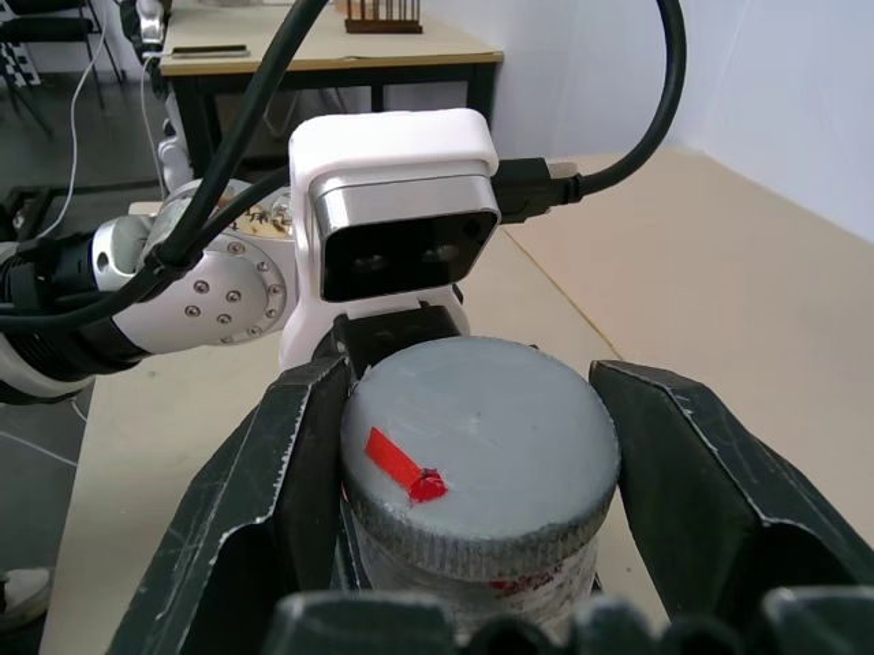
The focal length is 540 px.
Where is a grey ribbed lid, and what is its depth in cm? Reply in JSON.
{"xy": [516, 435], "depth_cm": 8.6}
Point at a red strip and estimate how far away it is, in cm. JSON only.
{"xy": [424, 483], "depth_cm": 8.0}
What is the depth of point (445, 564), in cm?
7.5
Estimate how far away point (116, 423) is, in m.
0.365
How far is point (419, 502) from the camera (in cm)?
7.7
